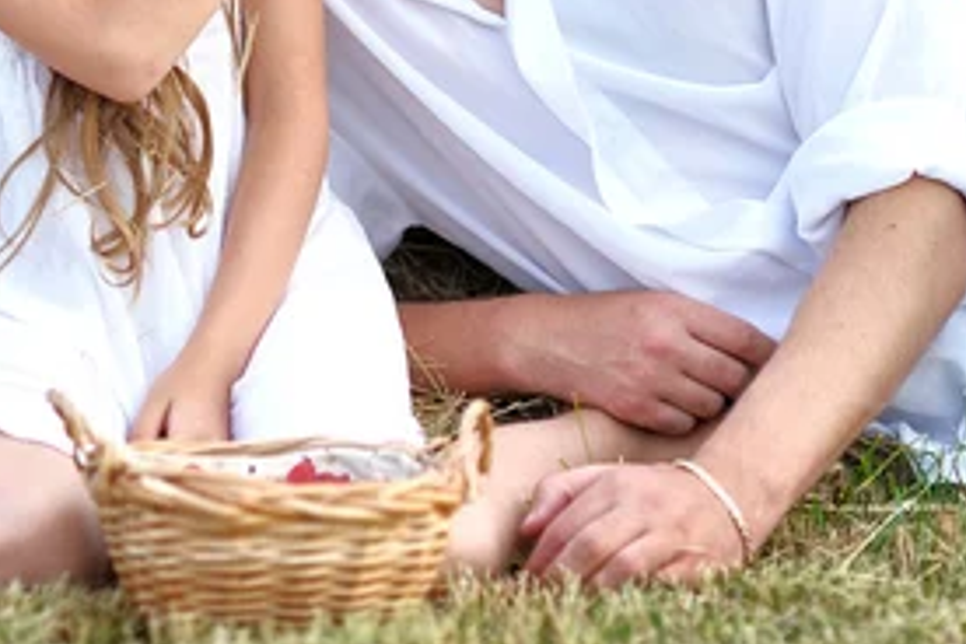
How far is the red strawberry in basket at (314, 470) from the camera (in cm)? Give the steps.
Opposite edges: (284, 476), (352, 477)
True size ≈ 7.1 cm
Size in the image = sqrt((352 - 284)^2 + (477 - 476)^2) = 68 px
Focal length ≈ 2610 px
Distance = focal length * true size / size in the image = 2610 * 7.1 / 68 = 272.5 cm
